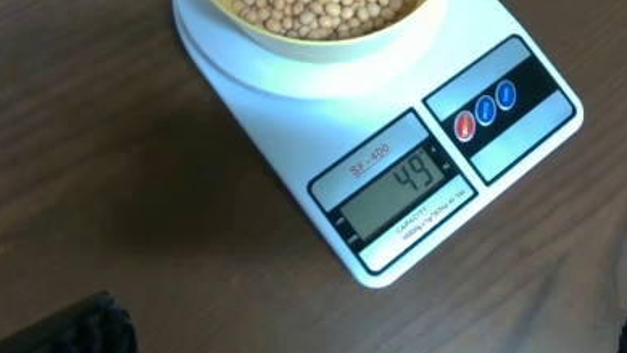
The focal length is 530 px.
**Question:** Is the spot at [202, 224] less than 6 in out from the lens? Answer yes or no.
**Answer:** no

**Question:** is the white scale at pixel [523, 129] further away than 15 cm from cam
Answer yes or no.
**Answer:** yes

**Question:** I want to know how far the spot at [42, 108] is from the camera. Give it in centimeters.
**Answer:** approximately 29.3 cm

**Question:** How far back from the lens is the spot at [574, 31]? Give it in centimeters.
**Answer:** approximately 28.9 cm

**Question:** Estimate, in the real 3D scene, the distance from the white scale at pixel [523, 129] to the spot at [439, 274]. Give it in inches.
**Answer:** approximately 3.4 in

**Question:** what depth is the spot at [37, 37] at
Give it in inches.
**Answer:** approximately 12.0 in

